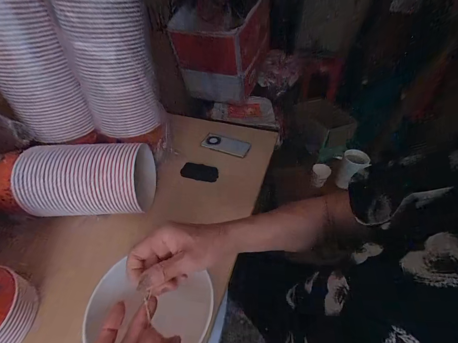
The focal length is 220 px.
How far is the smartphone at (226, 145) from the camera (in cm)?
76.1
